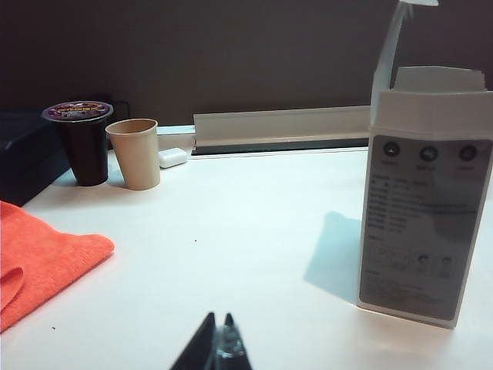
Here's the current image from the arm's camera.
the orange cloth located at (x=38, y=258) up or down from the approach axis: Down.
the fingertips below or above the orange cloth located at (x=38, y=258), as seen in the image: Below.
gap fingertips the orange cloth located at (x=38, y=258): 36 cm.
